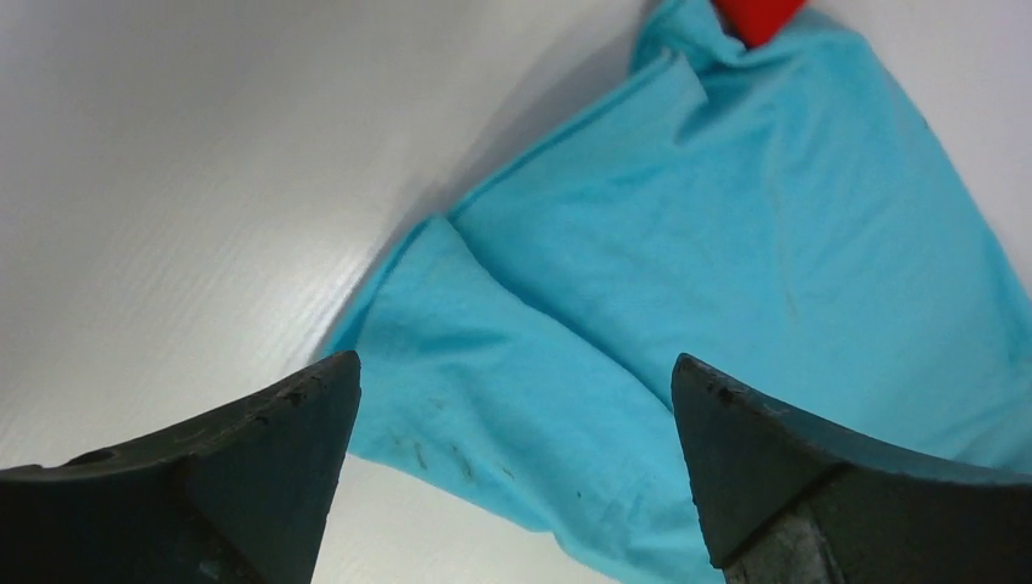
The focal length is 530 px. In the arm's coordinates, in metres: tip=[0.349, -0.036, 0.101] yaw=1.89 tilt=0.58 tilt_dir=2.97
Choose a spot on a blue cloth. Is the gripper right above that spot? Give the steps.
Blue cloth: pixel (736, 224)
Spot straight below the gripper: (453, 269)
Error right in the image ≈ 0.144 m
Error up in the image ≈ 0.011 m
Image right, in the arm's axes = (cos(yaw), sin(yaw)) = (cos(1.89), sin(1.89)) = (-0.314, 0.949)
Image up, in the arm's axes = (-sin(yaw), cos(yaw)) = (-0.949, -0.314)
Move = error right * image right + error up * image up = 0.144 * (-0.314, 0.949) + 0.011 * (-0.949, -0.314) = (-0.056, 0.133) m
Target = tip + move = (0.349, -0.036) + (-0.056, 0.133) = (0.293, 0.097) m
Distance to move = sqrt((-0.056)^2 + 0.133^2) = 0.144 m
Lined up (within 0.02 m)? 0.144 >= 0.02, so no
